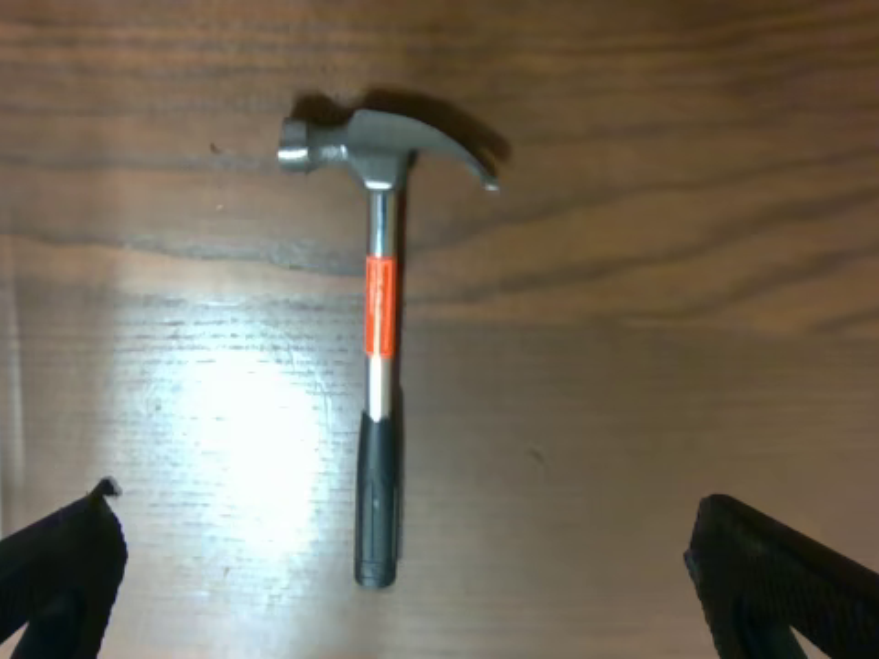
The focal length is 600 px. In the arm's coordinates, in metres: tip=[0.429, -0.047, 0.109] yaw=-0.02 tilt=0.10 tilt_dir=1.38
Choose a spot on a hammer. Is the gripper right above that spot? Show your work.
Hammer: pixel (372, 145)
Going straight down, the gripper lands at: (397, 325)
Offset right in the image ≈ -0.007 m
Offset up in the image ≈ 0.058 m
Image right, in the arm's axes = (cos(yaw), sin(yaw)) = (cos(-0.02), sin(-0.02)) = (1.000, -0.020)
Image up, in the arm's axes = (-sin(yaw), cos(yaw)) = (0.020, 1.000)
Move = offset right × image right + offset up × image up = -0.007 × (1.000, -0.020) + 0.058 × (0.020, 1.000) = (-0.006, 0.058) m
New position = tip + move = (0.429, -0.047) + (-0.006, 0.058) = (0.423, 0.011) m
Distance to move = √((-0.006)² + 0.058²) = 0.058 m
Lined up (within 0.02 m)? 0.058 ≥ 0.02, so no
